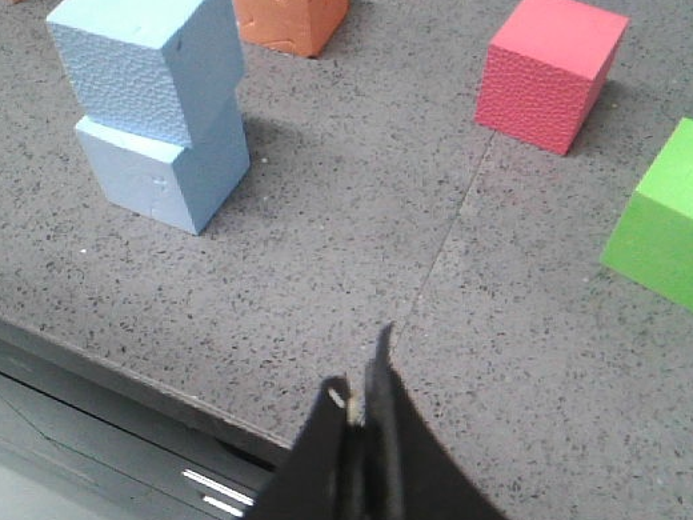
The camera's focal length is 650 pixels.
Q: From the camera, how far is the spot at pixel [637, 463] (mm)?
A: about 290 millimetres
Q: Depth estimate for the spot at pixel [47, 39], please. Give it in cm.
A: about 46.6 centimetres
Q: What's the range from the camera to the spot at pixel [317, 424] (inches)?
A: about 3.7 inches
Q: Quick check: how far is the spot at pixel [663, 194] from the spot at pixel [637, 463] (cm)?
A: about 12.0 centimetres
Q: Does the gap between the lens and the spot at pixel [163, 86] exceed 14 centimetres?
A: yes
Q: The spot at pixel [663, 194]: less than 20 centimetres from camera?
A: no
